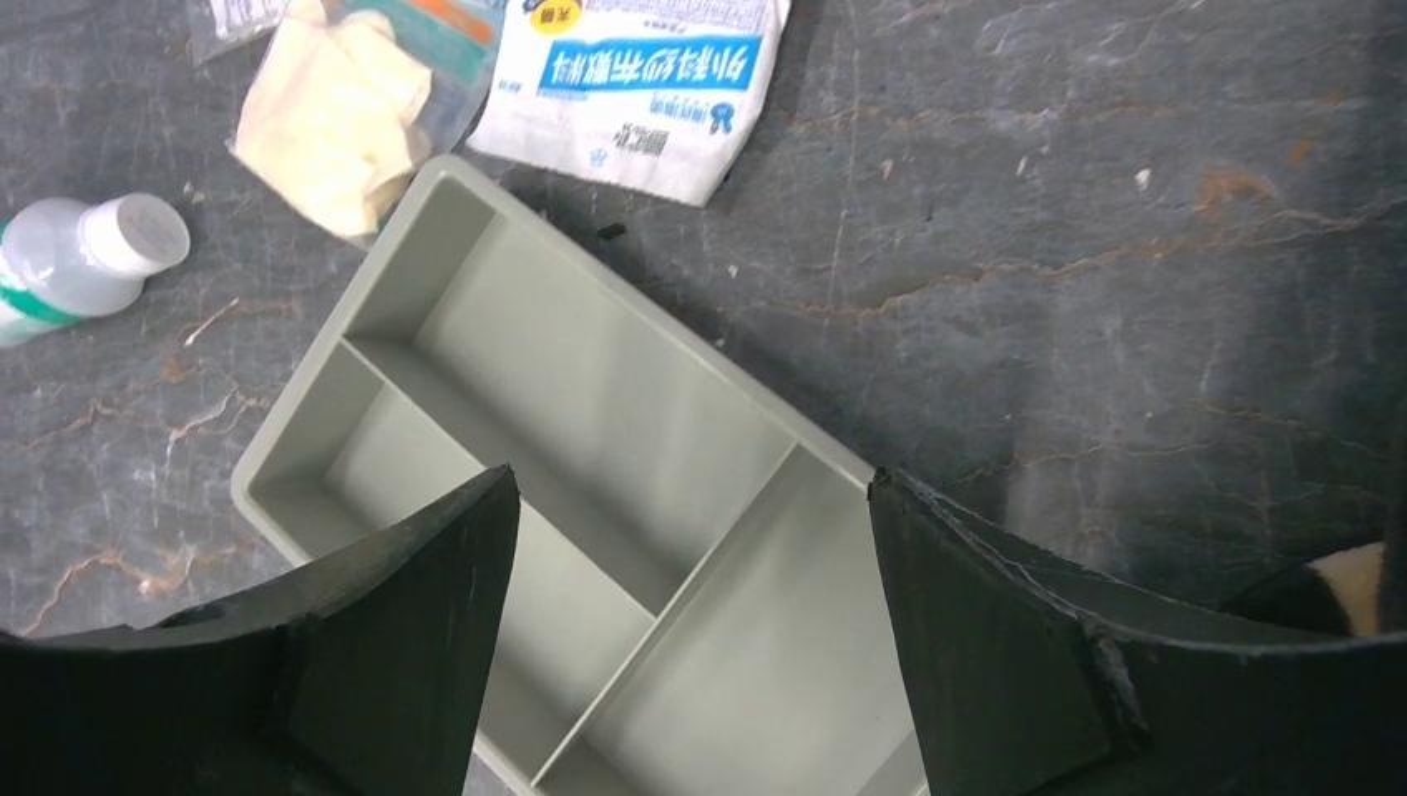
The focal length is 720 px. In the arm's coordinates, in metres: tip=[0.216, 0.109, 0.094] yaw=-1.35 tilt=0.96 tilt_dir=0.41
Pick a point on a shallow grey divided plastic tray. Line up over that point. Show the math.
Shallow grey divided plastic tray: pixel (696, 675)
Where the gripper would land: (765, 464)
Offset right in the image ≈ -0.024 m
Offset up in the image ≈ -0.069 m
Image right, in the arm's axes = (cos(yaw), sin(yaw)) = (cos(-1.35), sin(-1.35)) = (0.219, -0.976)
Image up, in the arm's axes = (-sin(yaw), cos(yaw)) = (0.976, 0.219)
Move = offset right * image right + offset up * image up = -0.024 * (0.219, -0.976) + (-0.069) * (0.976, 0.219) = (-0.073, 0.008) m
New position = tip + move = (0.216, 0.109) + (-0.073, 0.008) = (0.143, 0.117) m
Distance to move = sqrt((-0.073)^2 + 0.008^2) = 0.073 m
Already lined up (within 0.02 m)? 0.073 >= 0.02, so no
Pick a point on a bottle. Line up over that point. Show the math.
Bottle: pixel (80, 252)
Where the gripper would land: (765, 464)
Offset right in the image ≈ -0.254 m
Offset up in the image ≈ 0.079 m
Image right, in the arm's axes = (cos(yaw), sin(yaw)) = (cos(-1.35), sin(-1.35)) = (0.219, -0.976)
Image up, in the arm's axes = (-sin(yaw), cos(yaw)) = (0.976, 0.219)
Move = offset right * image right + offset up * image up = -0.254 * (0.219, -0.976) + 0.079 * (0.976, 0.219) = (0.021, 0.265) m
New position = tip + move = (0.216, 0.109) + (0.021, 0.265) = (0.237, 0.374) m
Distance to move = sqrt(0.021^2 + 0.265^2) = 0.266 m
Already lined up (within 0.02 m)? 0.266 >= 0.02, so no
